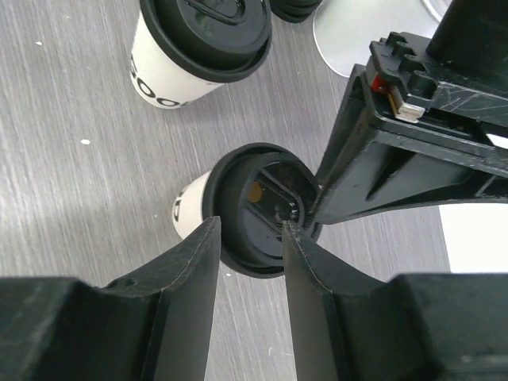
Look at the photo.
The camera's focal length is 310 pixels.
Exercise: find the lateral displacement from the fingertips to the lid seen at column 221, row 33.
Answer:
Left by 1.8 cm.
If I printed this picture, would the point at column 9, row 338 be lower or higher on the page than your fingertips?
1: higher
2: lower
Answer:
2
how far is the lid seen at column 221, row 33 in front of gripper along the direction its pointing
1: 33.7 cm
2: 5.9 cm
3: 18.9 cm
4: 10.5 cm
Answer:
4
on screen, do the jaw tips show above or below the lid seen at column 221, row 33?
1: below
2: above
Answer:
1
